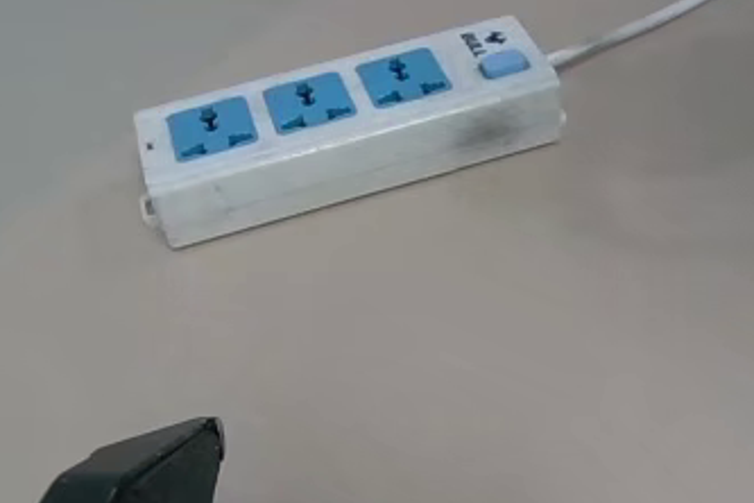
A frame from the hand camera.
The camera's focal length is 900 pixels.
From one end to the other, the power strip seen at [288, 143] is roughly 17.4 centimetres.
